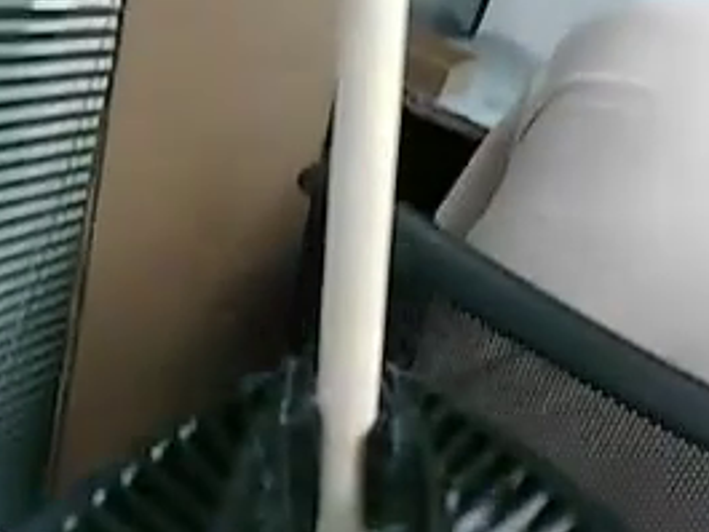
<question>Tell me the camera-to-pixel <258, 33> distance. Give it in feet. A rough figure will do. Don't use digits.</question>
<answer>four feet</answer>
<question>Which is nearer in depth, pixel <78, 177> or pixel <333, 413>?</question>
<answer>pixel <333, 413></answer>
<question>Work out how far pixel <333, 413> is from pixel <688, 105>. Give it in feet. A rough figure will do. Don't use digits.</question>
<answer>two feet</answer>
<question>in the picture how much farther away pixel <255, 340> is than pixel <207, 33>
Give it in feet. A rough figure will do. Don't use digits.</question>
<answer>one foot</answer>
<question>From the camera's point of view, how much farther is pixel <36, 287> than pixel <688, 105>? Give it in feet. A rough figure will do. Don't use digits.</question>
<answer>two feet</answer>
